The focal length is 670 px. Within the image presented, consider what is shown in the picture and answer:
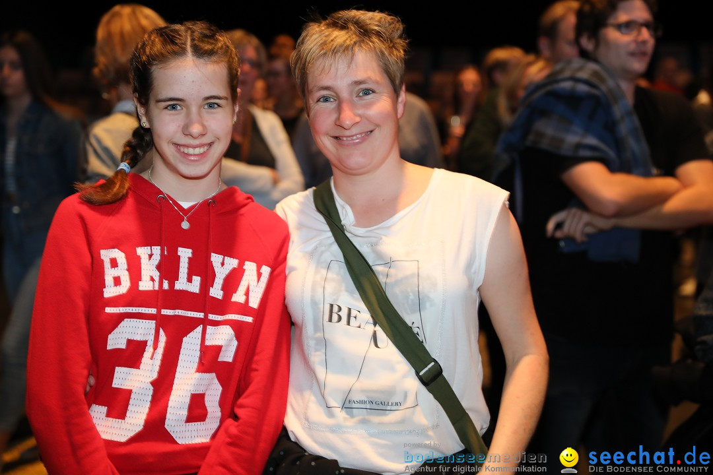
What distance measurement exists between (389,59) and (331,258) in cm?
53

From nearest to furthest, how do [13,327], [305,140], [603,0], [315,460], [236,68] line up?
[315,460] < [236,68] < [603,0] < [13,327] < [305,140]

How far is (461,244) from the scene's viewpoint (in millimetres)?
1635

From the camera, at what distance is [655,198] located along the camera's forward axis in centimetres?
215

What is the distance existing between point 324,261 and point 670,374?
1.15 meters

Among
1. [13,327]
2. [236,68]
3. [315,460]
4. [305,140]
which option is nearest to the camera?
[315,460]

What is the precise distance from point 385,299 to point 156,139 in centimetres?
71

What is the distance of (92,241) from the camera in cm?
159

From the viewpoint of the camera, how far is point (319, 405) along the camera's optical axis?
161cm

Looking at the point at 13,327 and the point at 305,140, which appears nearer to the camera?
the point at 13,327

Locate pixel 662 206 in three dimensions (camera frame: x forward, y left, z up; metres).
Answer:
(2.18, -1.00, 0.10)

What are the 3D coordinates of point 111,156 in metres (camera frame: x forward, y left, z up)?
(2.22, 0.82, 0.27)

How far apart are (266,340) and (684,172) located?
5.14 feet

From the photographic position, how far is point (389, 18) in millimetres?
1769

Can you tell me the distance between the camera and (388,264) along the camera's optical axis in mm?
1634

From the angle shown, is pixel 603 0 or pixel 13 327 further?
pixel 13 327

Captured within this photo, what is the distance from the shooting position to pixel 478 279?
1656mm

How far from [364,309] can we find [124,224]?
624 mm

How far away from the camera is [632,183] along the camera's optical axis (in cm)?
214

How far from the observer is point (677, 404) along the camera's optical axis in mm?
2047

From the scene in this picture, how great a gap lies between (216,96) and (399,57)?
0.49 m

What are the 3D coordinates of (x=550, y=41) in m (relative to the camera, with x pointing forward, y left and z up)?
(3.70, -1.07, 1.09)

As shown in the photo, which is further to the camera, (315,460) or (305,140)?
(305,140)
